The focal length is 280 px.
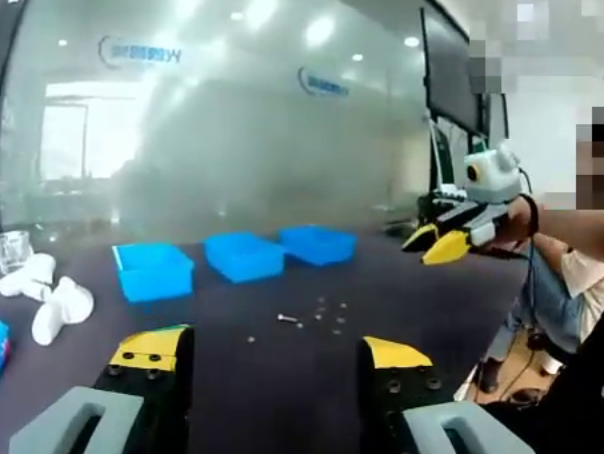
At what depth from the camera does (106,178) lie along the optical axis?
0.579 m

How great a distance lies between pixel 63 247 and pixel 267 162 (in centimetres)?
64.9

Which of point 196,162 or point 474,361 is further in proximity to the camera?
point 196,162

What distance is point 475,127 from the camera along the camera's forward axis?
1102 millimetres

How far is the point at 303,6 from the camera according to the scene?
814 millimetres

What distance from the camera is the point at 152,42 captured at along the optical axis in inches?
22.30

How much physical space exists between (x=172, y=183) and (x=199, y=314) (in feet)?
1.459

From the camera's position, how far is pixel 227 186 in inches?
30.96

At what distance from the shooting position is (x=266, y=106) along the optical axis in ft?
2.660

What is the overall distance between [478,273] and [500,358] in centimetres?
79.9

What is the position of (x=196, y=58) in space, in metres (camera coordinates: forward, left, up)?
(0.653, 0.289, 0.475)

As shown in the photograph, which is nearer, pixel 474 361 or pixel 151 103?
pixel 474 361

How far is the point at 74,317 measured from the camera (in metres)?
0.267

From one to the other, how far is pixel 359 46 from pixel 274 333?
114.7 centimetres

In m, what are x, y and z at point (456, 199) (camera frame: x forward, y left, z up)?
(0.867, -0.534, 0.088)

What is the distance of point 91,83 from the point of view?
1.637 feet

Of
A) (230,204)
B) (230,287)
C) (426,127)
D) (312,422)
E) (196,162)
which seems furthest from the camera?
(426,127)

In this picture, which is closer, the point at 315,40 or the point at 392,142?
the point at 315,40

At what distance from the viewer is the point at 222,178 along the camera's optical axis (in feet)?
2.532

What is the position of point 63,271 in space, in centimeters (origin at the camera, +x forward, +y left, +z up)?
(42.5, 48.9, -10.0)

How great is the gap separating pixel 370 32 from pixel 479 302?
46.11 inches

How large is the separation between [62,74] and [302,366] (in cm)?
82.2

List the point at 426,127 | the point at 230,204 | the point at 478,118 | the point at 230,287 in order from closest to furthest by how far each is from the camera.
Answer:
1. the point at 230,287
2. the point at 230,204
3. the point at 478,118
4. the point at 426,127
